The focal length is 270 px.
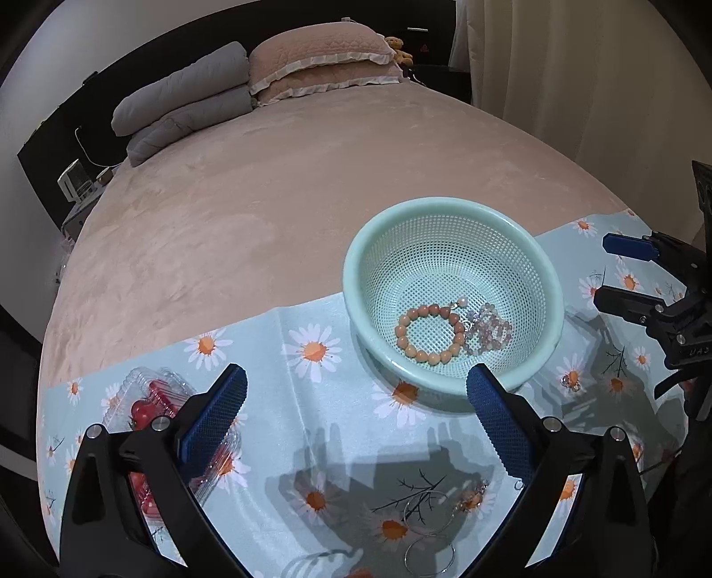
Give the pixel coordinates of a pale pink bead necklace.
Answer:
(487,331)

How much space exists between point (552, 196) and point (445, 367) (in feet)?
1.369

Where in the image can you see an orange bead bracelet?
(430, 331)

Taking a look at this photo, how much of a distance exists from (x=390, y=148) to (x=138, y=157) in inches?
40.68

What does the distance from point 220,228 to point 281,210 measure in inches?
4.29

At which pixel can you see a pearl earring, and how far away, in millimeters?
(463, 303), 292 millimeters

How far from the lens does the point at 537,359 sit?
177 millimetres

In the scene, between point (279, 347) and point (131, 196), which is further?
point (131, 196)

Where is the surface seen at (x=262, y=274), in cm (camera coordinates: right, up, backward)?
(-11.8, 1.9, -33.6)

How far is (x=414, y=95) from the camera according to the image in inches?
32.38

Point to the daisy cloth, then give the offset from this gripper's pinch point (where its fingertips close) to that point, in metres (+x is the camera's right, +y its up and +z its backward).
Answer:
[312, 423], offset (-0.039, -0.087, -0.098)

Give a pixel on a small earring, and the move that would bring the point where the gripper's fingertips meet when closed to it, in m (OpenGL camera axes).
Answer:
[571, 383], offset (0.242, -0.070, -0.094)

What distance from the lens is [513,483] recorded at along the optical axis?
176 millimetres

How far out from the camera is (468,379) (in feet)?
0.357

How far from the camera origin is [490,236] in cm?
28.2

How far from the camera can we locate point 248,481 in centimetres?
19.8

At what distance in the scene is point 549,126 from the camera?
89.2 cm

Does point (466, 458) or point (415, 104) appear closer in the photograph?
point (466, 458)

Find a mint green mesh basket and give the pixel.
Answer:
(548, 285)

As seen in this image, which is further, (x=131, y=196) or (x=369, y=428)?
(x=131, y=196)

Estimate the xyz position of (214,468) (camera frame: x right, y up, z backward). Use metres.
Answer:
(-0.138, -0.175, -0.200)

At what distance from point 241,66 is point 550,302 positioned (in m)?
1.237

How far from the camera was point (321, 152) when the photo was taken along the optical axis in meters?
0.538
